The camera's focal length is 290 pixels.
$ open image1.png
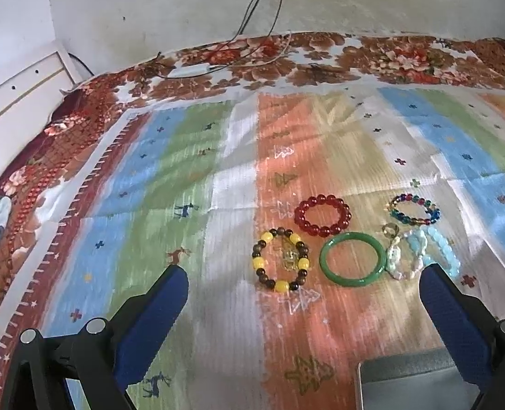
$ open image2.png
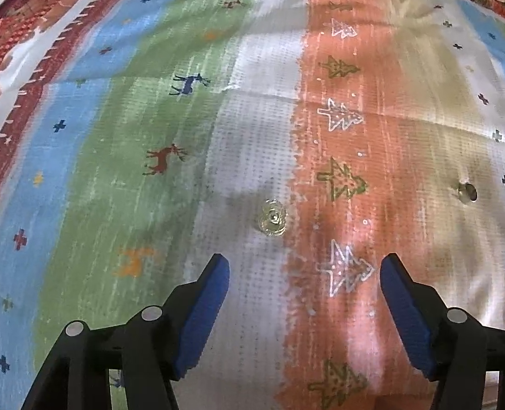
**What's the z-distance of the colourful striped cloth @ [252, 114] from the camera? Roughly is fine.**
23 cm

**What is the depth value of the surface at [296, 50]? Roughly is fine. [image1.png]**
86 cm

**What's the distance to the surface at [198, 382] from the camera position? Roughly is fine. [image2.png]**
15 cm

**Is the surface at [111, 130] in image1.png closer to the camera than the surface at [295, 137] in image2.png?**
no

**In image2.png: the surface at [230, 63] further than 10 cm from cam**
yes

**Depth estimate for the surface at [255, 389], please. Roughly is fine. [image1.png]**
21 cm

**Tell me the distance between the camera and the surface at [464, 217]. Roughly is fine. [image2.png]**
20 cm

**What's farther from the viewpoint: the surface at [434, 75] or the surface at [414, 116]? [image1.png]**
the surface at [434, 75]

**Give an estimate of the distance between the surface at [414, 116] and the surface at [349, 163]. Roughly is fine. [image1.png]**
25 cm

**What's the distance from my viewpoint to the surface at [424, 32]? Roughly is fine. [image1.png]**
85 cm

